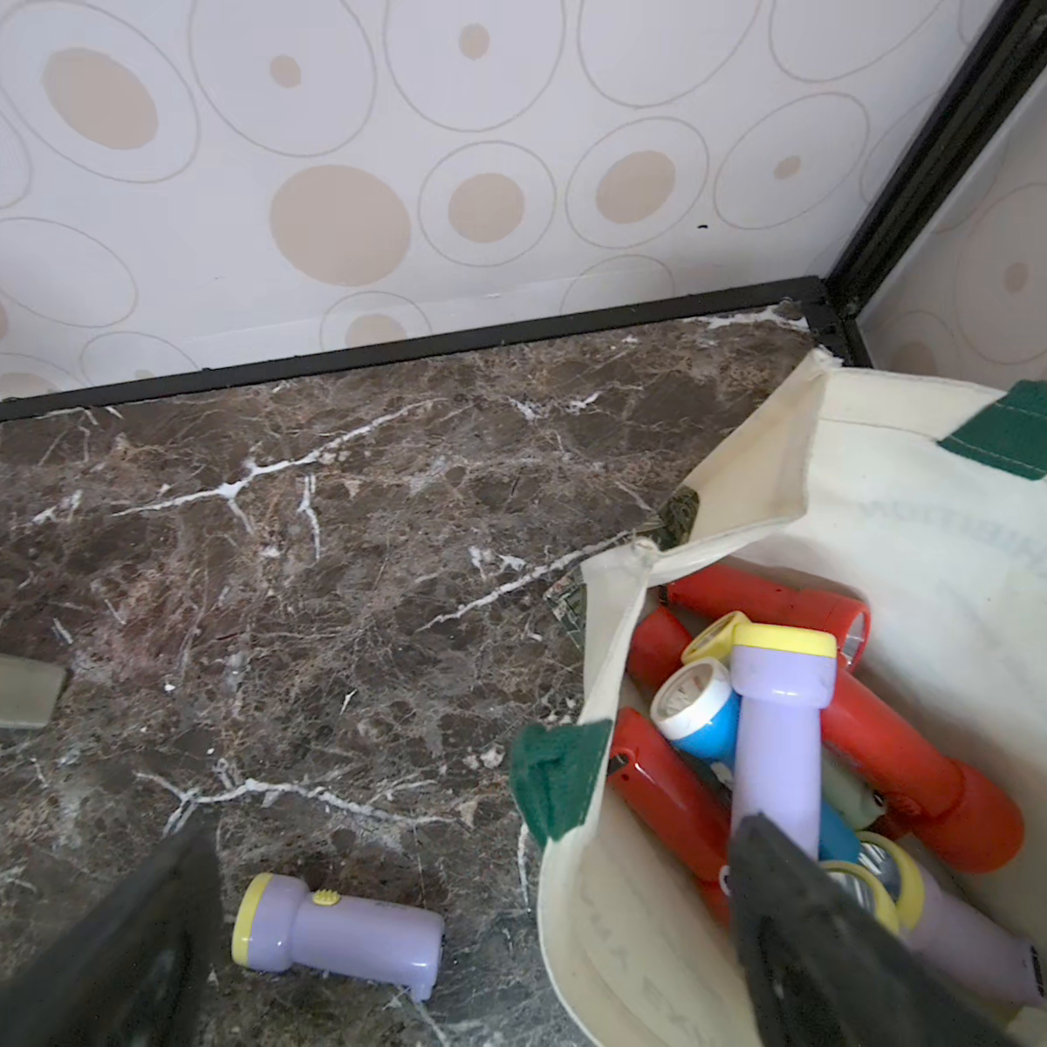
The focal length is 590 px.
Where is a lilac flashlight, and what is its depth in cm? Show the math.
Position in the image: (315, 928)
Edge pixels: (237, 916), (439, 954)
Size in the image = √((439 − 237)² + (954 − 916)²) = 206 px
Physical size ≈ 12.0 cm
Depth = focal length × physical size / size in the image = 590 × 12.0 / 206 = 34.4 cm
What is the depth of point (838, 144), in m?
0.419
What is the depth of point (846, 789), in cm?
31.3
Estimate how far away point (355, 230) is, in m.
0.448
